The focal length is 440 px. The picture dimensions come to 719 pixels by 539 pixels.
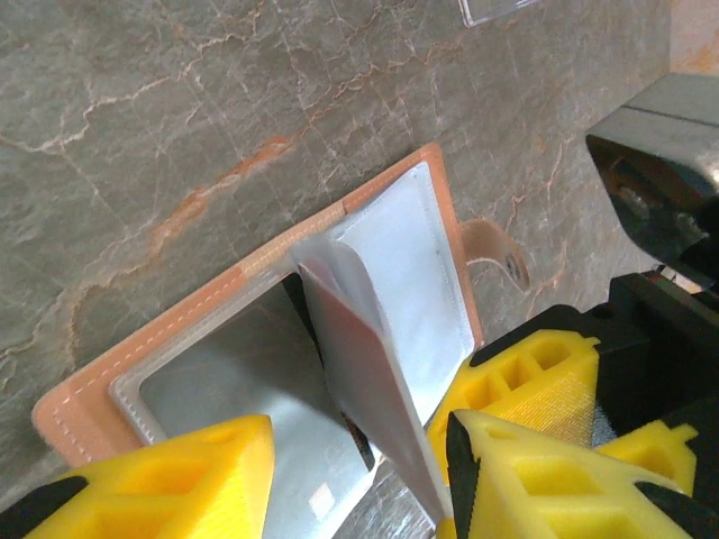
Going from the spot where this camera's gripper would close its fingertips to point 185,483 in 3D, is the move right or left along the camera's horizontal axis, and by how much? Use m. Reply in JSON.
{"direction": "left", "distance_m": 0.029}

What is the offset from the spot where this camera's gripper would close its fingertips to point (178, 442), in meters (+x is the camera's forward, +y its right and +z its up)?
(-0.018, -0.031, 0.005)

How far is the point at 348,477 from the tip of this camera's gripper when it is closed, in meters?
0.07

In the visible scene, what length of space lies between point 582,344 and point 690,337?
1.03 inches

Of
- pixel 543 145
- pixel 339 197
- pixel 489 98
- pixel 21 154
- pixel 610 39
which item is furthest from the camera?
pixel 610 39

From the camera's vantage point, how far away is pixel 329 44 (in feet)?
0.48

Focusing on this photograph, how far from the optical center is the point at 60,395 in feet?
0.33

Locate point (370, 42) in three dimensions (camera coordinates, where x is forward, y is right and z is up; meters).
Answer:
(0.159, 0.006, 0.083)

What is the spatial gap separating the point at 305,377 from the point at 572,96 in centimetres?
26.8

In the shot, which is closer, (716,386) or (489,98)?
(716,386)

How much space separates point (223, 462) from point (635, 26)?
0.47 metres

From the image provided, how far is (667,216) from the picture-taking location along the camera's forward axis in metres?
0.11

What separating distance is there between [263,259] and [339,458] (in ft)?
0.25

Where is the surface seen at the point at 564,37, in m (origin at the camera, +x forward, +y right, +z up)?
(0.278, 0.134, 0.148)

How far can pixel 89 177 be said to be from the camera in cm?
10.0

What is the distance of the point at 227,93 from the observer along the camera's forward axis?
4.82 inches

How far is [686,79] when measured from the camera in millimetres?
98

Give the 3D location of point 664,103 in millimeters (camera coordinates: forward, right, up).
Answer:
(98, 69, 37)

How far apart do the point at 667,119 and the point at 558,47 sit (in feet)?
0.71

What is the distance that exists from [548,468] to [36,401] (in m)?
0.10

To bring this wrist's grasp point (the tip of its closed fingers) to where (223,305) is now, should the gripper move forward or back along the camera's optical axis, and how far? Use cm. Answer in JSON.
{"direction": "forward", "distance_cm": 3.3}

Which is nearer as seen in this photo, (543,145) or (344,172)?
(344,172)

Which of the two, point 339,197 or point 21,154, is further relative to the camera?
point 339,197

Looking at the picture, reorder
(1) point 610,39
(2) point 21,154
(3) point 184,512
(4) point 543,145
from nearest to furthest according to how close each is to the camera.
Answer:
(3) point 184,512, (2) point 21,154, (4) point 543,145, (1) point 610,39

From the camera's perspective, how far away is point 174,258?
0.380 ft

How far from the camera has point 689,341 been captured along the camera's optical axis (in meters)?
0.12

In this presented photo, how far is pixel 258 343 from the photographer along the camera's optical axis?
0.13 meters
